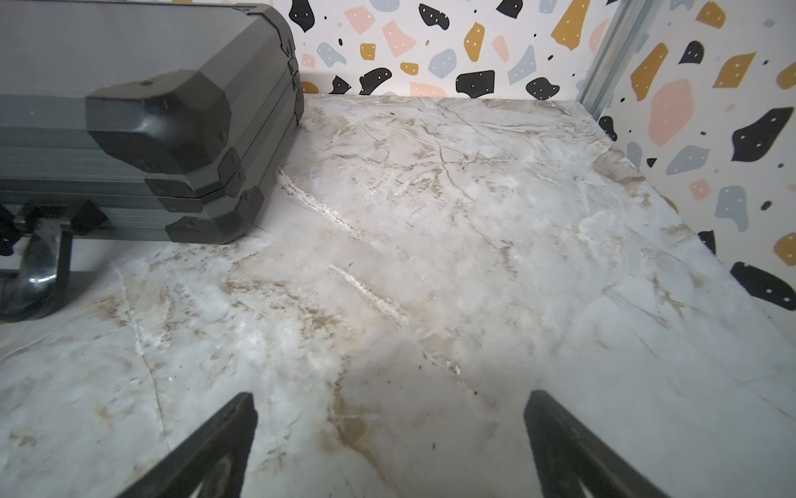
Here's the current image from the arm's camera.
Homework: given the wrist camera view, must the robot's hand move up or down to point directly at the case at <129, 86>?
up
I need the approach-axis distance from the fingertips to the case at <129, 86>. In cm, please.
10.9
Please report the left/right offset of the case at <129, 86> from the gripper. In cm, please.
14.5 left
